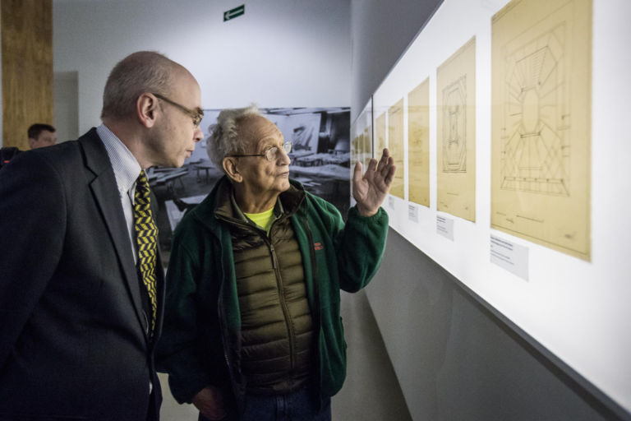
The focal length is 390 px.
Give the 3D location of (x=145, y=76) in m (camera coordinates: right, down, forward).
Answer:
(-0.56, -0.44, 1.30)

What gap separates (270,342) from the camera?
1.53 meters

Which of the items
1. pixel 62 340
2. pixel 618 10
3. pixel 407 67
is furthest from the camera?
pixel 407 67

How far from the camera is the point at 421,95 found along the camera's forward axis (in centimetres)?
195

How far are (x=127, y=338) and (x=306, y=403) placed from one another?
0.78 metres

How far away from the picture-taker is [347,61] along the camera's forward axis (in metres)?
6.86

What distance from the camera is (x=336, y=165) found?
6855mm

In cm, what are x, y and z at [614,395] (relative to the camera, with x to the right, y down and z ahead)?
(52, 32, 68)

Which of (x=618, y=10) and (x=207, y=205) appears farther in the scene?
(x=207, y=205)

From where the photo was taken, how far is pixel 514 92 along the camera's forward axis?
3.33 feet

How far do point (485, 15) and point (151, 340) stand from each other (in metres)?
1.49

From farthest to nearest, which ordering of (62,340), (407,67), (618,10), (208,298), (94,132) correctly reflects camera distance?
(407,67) > (208,298) > (94,132) > (62,340) > (618,10)

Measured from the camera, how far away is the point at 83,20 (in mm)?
7043

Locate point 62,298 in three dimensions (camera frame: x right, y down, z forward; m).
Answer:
(-0.67, 0.23, 1.04)

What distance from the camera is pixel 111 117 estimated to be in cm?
130

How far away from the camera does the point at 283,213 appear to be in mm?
1649

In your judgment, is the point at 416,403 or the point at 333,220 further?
the point at 416,403

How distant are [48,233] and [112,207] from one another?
0.19 metres

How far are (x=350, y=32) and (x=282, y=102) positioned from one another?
1.69 meters

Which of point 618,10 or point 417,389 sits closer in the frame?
point 618,10

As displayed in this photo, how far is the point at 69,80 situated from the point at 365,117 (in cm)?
640

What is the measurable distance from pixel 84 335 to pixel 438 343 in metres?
1.48

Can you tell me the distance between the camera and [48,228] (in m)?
0.97
